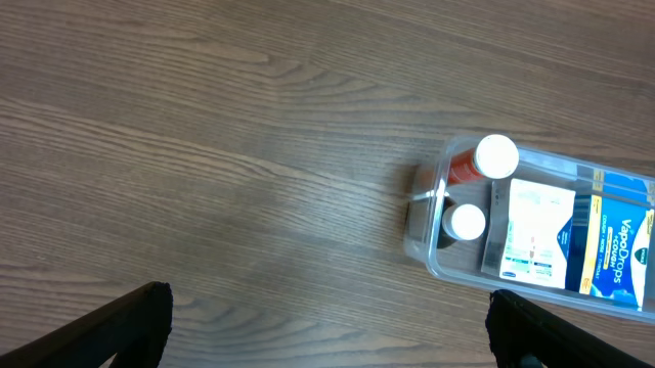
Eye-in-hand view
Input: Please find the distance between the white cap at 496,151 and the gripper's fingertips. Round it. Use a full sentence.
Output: The distance from the fingertips to the white cap at 496,151 is 21 cm.
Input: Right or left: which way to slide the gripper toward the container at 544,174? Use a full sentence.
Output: The container at 544,174 lies to the gripper's right.
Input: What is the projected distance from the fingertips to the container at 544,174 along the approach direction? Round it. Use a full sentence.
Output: The along-axis distance from the fingertips to the container at 544,174 works out to 25 cm.
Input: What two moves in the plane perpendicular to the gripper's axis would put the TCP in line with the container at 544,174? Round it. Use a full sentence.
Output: To center the container at 544,174 on the tool axis, the gripper moves 23 cm right and 7 cm down.
